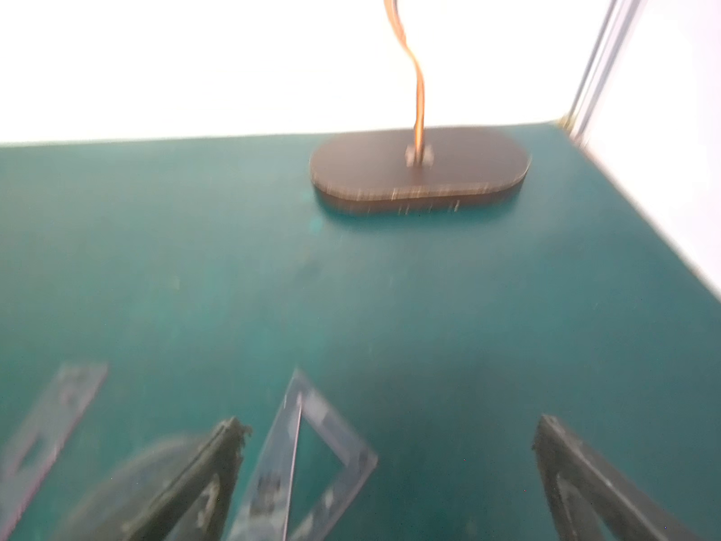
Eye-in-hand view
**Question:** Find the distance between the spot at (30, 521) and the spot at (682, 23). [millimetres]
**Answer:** Around 583 millimetres, point to point.

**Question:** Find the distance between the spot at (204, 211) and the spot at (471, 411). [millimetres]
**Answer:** Around 287 millimetres, point to point.

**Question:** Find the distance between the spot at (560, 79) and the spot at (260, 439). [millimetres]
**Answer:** Around 490 millimetres, point to point.

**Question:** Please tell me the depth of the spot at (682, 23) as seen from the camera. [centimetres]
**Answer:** 26.7 centimetres.

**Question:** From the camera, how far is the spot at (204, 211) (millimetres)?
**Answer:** I'd say 308 millimetres.

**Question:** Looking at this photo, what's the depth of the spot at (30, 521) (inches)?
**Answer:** I'd estimate 6.2 inches.

